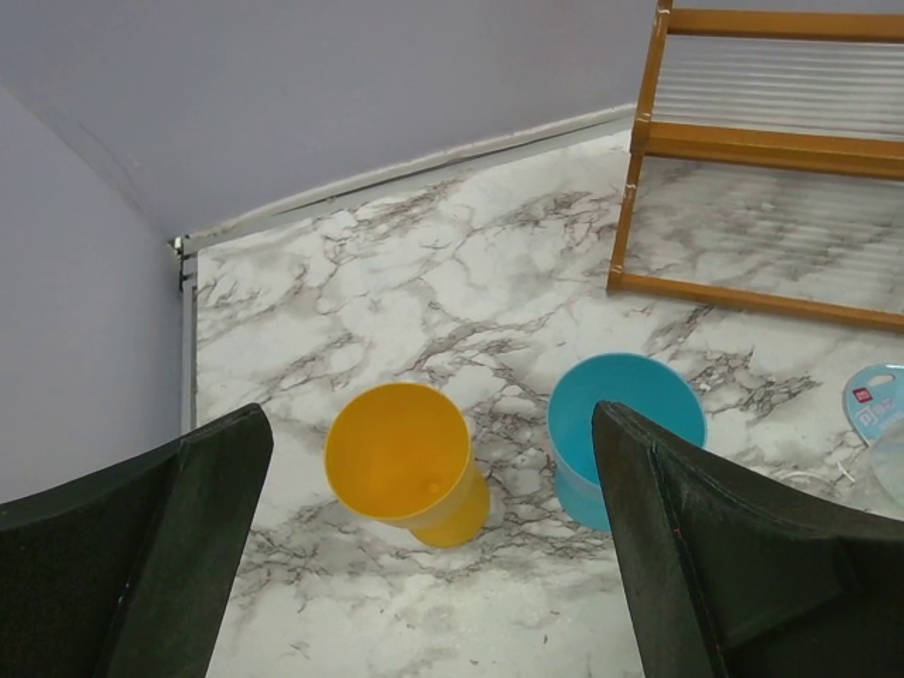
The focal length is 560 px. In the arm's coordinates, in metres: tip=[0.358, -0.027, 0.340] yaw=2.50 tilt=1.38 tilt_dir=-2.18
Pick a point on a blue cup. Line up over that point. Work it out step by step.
Blue cup: at (641, 382)
Where the gripper would land: (509, 567)
Offset right in the picture ≈ 0.093 m
Offset up in the picture ≈ 0.081 m
Picture right, in the arm's axes = (cos(yaw), sin(yaw)) = (cos(2.50), sin(2.50)) = (-0.801, 0.598)
Picture up, in the arm's axes = (-sin(yaw), cos(yaw)) = (-0.598, -0.801)
Move = offset right × picture right + offset up × picture up = 0.093 × (-0.801, 0.598) + 0.081 × (-0.598, -0.801) = (-0.123, -0.009) m
Goal = tip + move = (0.358, -0.027) + (-0.123, -0.009) = (0.235, -0.036) m
Length of the move = √((-0.123)² + (-0.009)²) = 0.123 m
Lined up before moving (within 0.02 m)? 0.123 ≥ 0.02, so no
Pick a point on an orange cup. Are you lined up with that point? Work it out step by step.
Orange cup: at (400, 459)
Where the gripper would land: (509, 567)
Offset right in the picture ≈ -0.065 m
Offset up in the picture ≈ 0.061 m
Picture right, in the arm's axes = (cos(yaw), sin(yaw)) = (cos(2.50), sin(2.50)) = (-0.801, 0.598)
Picture up, in the arm's axes = (-sin(yaw), cos(yaw)) = (-0.598, -0.801)
Move = offset right × picture right + offset up × picture up = -0.065 × (-0.801, 0.598) + 0.061 × (-0.598, -0.801) = (0.016, -0.088) m
Goal = tip + move = (0.358, -0.027) + (0.016, -0.088) = (0.374, -0.115) m
Length of the move = √(0.016² + (-0.088)²) = 0.089 m
Lined up (within 0.02 m)? 0.089 ≥ 0.02, so no
